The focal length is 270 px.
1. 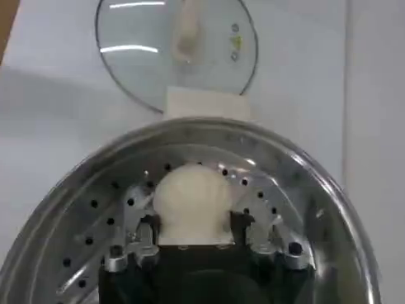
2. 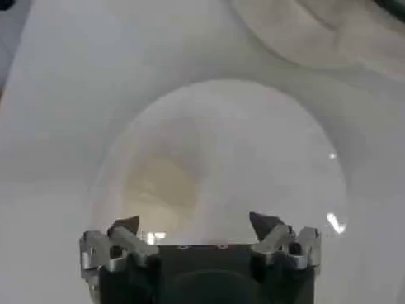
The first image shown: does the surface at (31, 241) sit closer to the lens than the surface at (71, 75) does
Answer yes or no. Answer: yes
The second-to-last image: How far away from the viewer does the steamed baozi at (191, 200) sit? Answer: ~207 millimeters
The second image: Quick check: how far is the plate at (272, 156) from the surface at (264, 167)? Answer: ~17 millimeters
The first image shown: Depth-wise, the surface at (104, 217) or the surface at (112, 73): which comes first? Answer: the surface at (104, 217)
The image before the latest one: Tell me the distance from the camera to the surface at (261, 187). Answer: ~287 millimeters
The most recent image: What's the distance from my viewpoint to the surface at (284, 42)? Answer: ~332 millimeters
